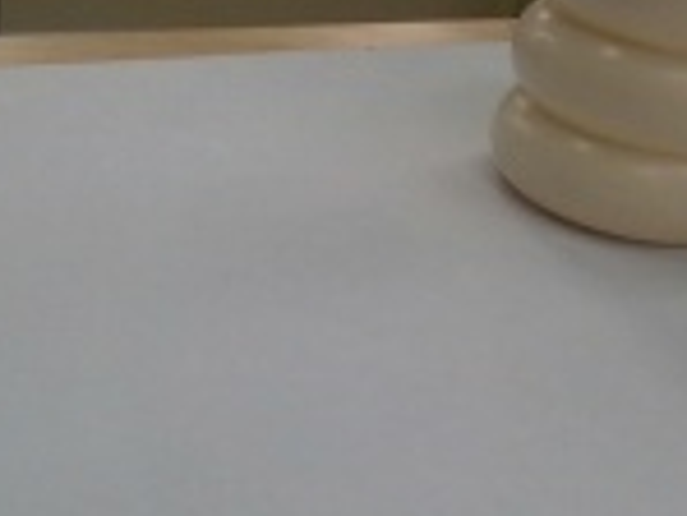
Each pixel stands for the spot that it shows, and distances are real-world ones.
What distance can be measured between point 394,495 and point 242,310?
7.9cm

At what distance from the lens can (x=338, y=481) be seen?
219 millimetres

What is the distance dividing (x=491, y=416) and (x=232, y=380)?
6.5 cm

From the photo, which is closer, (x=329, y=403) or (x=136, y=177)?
(x=329, y=403)

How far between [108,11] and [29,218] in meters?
1.407

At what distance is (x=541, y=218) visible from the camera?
360 mm

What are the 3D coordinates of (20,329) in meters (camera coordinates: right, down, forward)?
(-0.082, 0.018, 0.251)

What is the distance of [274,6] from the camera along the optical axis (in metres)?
1.793

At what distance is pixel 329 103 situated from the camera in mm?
435

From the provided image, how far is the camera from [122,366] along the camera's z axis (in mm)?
244

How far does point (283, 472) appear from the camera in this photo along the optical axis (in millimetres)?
219

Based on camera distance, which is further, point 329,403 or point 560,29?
point 560,29

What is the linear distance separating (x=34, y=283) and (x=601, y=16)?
0.632 feet

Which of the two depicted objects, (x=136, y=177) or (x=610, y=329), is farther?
(x=136, y=177)

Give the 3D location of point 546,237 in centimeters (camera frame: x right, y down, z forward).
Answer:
(6.9, -0.6, 34.6)

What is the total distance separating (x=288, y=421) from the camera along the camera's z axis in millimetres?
235

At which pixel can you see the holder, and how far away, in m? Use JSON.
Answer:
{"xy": [675, 66], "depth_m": 0.325}

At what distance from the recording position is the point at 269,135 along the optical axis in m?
0.391
